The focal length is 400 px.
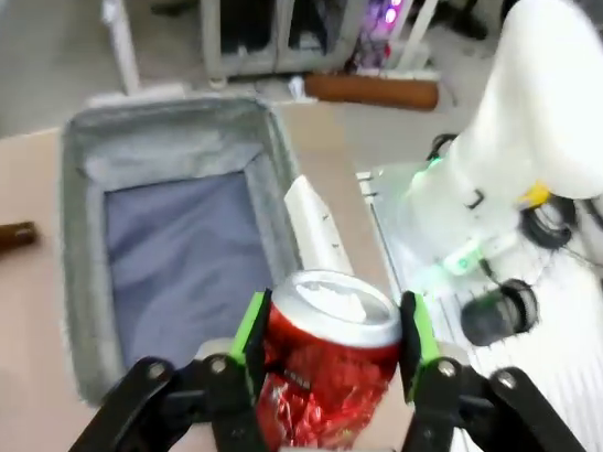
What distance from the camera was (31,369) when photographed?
0.326 m

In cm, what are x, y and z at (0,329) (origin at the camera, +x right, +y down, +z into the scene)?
(-32.6, 11.3, 33.6)

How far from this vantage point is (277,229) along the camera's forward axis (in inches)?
16.75

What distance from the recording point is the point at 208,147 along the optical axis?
439 millimetres

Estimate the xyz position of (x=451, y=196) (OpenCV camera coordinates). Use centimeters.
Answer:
(20.0, -3.9, 50.8)

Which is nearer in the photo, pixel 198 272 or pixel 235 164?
pixel 198 272

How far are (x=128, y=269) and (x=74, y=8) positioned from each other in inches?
85.87

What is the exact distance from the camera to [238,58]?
1566 mm

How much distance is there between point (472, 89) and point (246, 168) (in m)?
1.948

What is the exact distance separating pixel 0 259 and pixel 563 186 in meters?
0.602

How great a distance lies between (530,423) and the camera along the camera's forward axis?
0.259 feet

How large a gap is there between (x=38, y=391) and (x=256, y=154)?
358mm

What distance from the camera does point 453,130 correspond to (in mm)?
1803

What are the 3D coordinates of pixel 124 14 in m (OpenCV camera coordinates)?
(-0.605, -0.712, 1.131)

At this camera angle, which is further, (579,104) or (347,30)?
(347,30)

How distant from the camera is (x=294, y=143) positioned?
0.498 metres

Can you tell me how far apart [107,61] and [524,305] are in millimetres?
1873

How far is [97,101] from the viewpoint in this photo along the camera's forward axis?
1.503 metres

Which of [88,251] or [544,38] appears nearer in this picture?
[544,38]

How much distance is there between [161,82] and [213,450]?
5.301ft

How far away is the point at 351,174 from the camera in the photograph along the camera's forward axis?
491 mm

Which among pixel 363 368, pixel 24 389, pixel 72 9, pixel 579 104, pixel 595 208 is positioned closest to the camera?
pixel 363 368

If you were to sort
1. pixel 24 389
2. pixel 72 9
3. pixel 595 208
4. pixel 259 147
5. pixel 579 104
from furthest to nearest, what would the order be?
pixel 72 9, pixel 595 208, pixel 259 147, pixel 24 389, pixel 579 104
